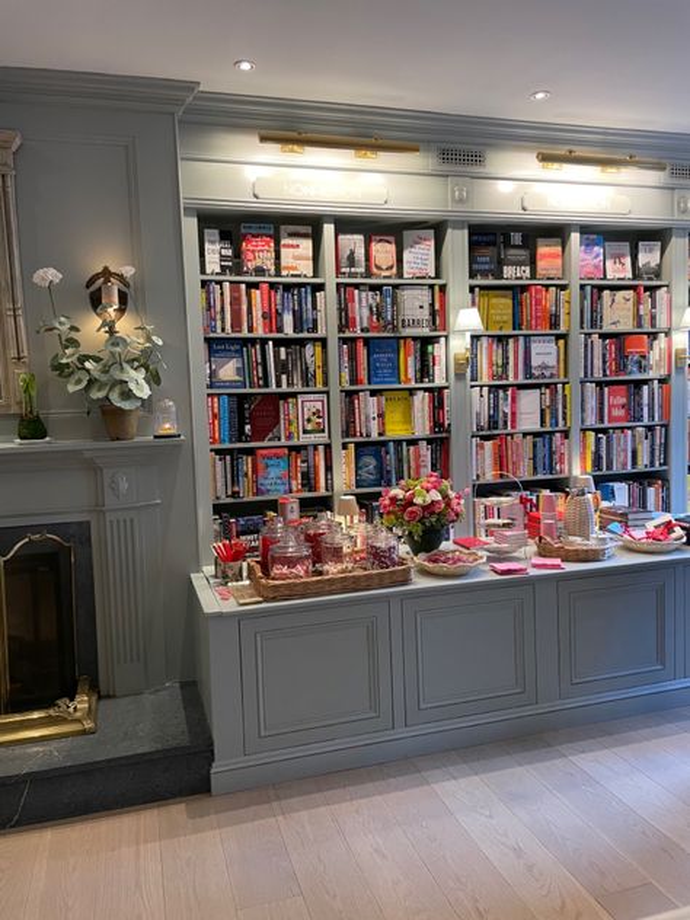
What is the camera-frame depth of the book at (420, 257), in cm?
406.2
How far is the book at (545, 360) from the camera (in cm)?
434.8
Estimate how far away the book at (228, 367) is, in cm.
383.0
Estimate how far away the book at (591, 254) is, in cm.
438.3
